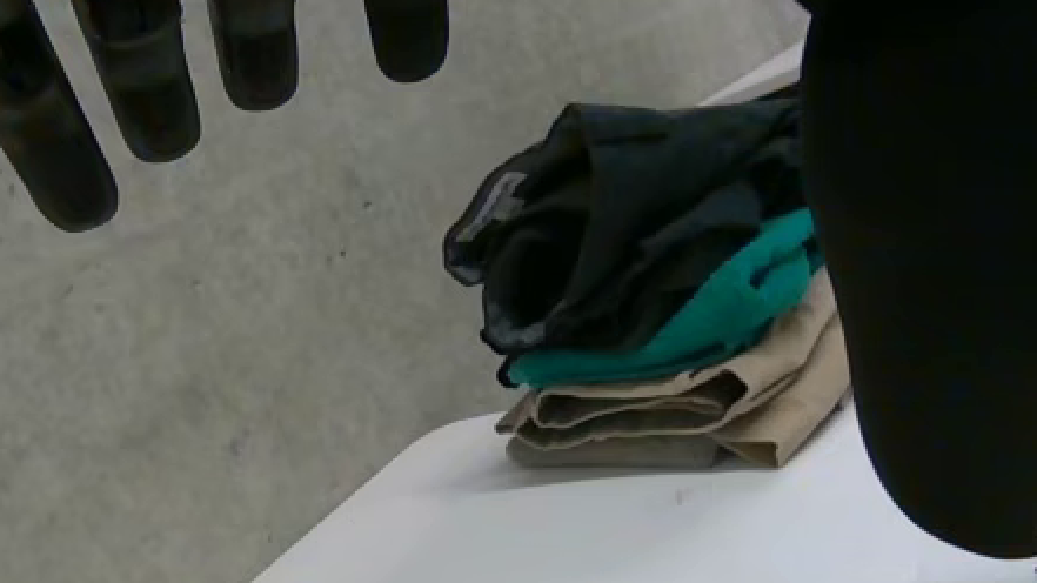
The dark cloth at (589, 236) has a width of twenty centimetres.
